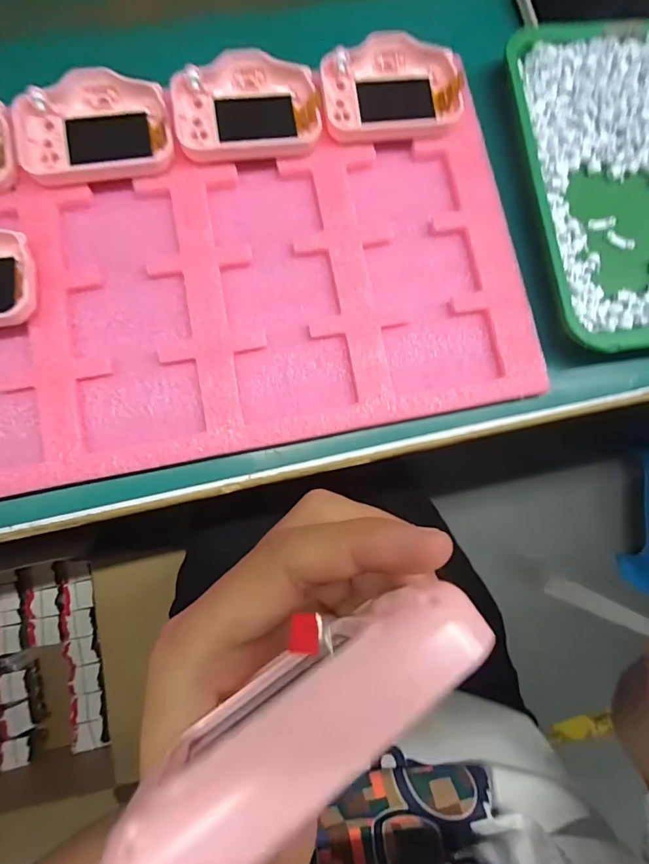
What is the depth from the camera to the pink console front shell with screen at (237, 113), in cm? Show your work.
Opposite edges: (170, 104), (319, 104)
Physical span across the line of sight ≈ 8.9 cm
Span in pixels = 319 − 170 = 149 px
Focal length ≈ 450 px
Distance = focal length × physical span ÷ span in pixels = 450 × 8.9 ÷ 149 = 26.9 cm
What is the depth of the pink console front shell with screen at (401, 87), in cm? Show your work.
Opposite edges: (320, 82), (465, 82)
Physical span across the line of sight ≈ 9.0 cm
Span in pixels = 465 − 320 = 145 px
Distance = focal length × physical span ÷ span in pixels = 450 × 9.0 ÷ 145 = 27.9 cm
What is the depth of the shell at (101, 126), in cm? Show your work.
Opposite edges: (12, 126), (171, 127)
Physical span across the line of sight ≈ 9.2 cm
Span in pixels = √((171 − 12)² + (127 − 126)²) = 159 px
Distance = focal length × physical span ÷ span in pixels = 450 × 9.2 ÷ 159 = 26.0 cm
